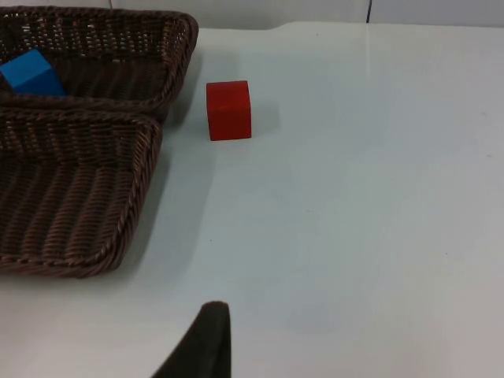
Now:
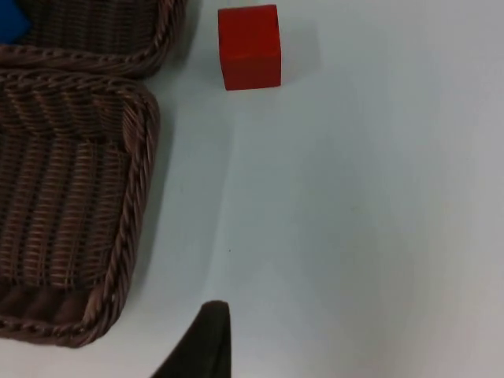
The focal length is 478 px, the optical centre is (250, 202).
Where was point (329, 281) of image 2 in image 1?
[291, 258]
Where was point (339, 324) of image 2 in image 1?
[300, 287]
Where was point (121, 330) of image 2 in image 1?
[118, 297]
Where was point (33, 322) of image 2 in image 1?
[52, 260]
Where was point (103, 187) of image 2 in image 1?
[114, 195]
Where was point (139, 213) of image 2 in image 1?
[143, 192]
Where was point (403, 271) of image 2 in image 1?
[349, 249]
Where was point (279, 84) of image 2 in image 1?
[250, 136]
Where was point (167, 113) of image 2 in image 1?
[165, 154]
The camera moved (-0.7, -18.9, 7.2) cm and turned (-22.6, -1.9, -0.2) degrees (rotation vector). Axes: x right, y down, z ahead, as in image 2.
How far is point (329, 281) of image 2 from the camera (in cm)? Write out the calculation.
Same point in image 1: (291, 258)
Lens distortion: small
Corrected for the turn = (291, 258) rotated by (22.6, 1.9, 0.2) degrees = (309, 66)
Disparity in y = 66 - 281 = -215 px
Pixels from centre = 66 - 202 = -136 px
Depth = (focal length · move down - pixels from centre · move ahead) / disparity = (478 · (-18.9) - (-136) · 7.2) / (-215) = (-9034.2 - (-979.2)) / (-215) = -8055 / (-215) = 37.5 cm
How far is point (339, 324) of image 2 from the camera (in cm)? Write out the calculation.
Same point in image 1: (300, 287)
Lens distortion: small
Corrected for the turn = (300, 287) rotated by (22.6, 1.9, 0.2) degrees = (317, 96)
Disparity in y = 96 - 324 = -228 px
Pixels from centre = 96 - 202 = -106 px
Depth = (focal length · move down - pixels from centre · move ahead) / disparity = (478 · (-18.9) - (-106) · 7.2) / (-228) = (-9034.2 - (-763.2)) / (-228) = -8271 / (-228) = 36.3 cm
